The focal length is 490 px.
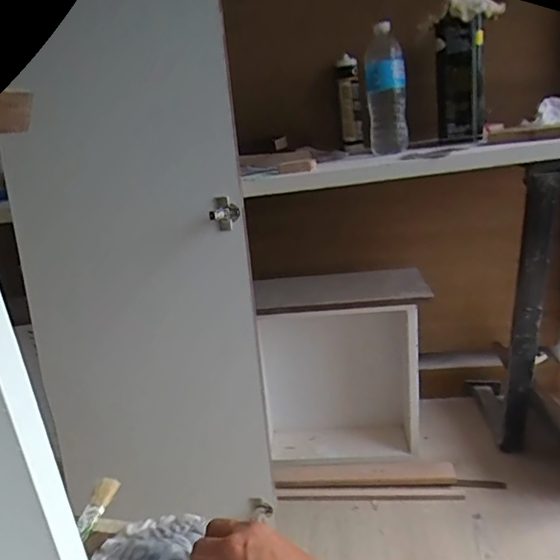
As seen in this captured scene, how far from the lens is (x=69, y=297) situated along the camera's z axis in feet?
3.244

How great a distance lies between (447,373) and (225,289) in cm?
82.0

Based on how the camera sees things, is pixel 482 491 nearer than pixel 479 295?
Yes

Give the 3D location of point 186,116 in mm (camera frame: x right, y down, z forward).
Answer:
(-163, -285, 848)

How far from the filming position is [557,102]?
2.907 feet

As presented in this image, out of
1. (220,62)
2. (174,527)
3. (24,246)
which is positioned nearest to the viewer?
(174,527)

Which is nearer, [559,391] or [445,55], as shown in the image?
[445,55]

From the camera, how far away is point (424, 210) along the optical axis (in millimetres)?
1096

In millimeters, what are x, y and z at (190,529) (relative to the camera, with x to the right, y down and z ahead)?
(-100, 278, 543)

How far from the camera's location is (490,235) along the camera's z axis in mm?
1163

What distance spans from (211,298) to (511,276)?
0.814m

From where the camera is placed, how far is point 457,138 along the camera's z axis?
99.5 centimetres

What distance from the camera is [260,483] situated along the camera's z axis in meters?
1.008

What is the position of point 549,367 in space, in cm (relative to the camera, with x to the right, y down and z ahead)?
(75.0, 24.3, 135.4)

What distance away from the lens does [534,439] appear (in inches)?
46.20

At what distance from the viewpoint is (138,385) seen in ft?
3.315

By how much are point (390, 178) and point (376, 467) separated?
0.713 meters

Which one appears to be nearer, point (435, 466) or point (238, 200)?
point (238, 200)

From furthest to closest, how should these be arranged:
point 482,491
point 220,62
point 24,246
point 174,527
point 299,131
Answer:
1. point 299,131
2. point 482,491
3. point 24,246
4. point 220,62
5. point 174,527

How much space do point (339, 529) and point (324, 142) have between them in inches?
37.22

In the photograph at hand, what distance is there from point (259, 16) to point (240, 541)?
1138mm

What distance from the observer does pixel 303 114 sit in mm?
1273

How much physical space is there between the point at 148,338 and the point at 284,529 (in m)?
0.523
